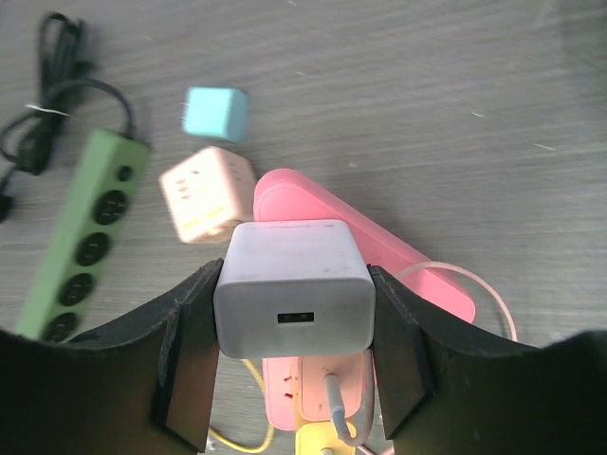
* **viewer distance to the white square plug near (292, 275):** 12.0 centimeters
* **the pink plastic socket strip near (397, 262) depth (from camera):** 19.4 centimeters
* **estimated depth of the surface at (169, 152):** 35.2 centimeters
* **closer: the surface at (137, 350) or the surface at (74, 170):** the surface at (137, 350)
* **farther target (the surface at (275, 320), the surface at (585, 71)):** the surface at (585, 71)
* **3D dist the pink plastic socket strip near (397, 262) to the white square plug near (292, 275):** 9.1 centimeters
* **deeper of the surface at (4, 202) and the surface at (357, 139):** the surface at (4, 202)
